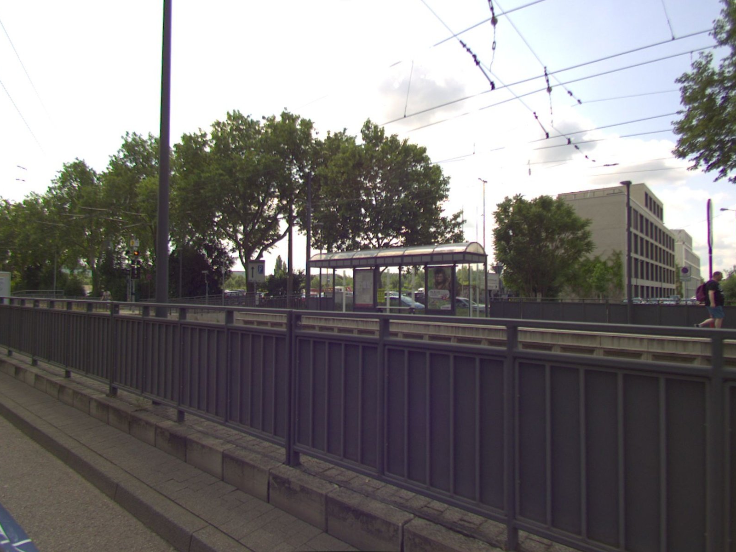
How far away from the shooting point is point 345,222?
33.3 meters

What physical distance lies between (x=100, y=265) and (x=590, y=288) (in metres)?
69.3

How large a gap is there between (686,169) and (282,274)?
2941 cm

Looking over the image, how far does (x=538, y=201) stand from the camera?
120ft

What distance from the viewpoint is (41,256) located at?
241 feet

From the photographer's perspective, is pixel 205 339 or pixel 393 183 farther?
pixel 393 183

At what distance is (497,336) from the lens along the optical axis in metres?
13.3

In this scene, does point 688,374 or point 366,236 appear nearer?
point 688,374

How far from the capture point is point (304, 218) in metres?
41.8

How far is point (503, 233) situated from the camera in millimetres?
37865

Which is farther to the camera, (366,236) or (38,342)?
(366,236)

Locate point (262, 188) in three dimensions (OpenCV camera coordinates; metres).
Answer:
(-8.02, -6.47, 34.68)

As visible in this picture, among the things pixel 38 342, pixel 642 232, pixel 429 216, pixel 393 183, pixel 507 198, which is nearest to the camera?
pixel 38 342

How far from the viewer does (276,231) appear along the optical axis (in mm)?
47432

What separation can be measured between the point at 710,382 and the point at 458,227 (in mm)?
22036

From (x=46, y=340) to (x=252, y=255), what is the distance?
3706cm

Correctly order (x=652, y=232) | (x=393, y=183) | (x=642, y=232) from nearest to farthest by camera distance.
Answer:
(x=393, y=183) < (x=642, y=232) < (x=652, y=232)

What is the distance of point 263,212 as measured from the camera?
141 ft

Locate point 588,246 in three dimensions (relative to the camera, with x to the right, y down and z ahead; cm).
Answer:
(1754, -229, 3737)

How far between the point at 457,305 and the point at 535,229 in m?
20.1

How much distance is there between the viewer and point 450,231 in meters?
30.4

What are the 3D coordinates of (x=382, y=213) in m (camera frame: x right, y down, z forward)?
(0.92, -4.11, 31.16)

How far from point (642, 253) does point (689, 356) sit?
69918 mm
